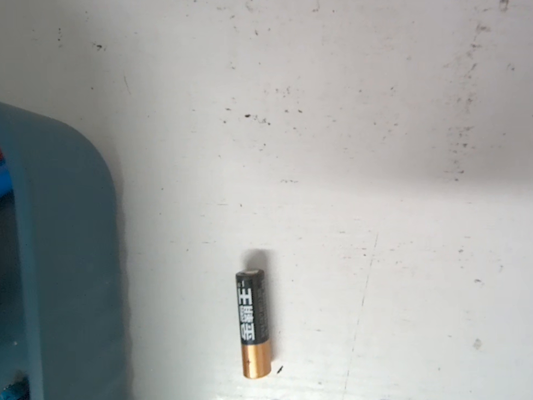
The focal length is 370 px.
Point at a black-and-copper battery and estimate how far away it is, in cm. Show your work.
Pixel: (256, 348)
Edges: (249, 270), (258, 377)
Size in pixels = √((258 - 249)² + (377 - 270)²) = 107 px
Real size ≈ 4.9 cm
Depth = focal length · real size / size in pixels = 370 · 4.9 / 107 = 16.9 cm
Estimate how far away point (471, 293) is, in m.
0.177
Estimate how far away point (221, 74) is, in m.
0.182
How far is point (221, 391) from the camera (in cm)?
19.4
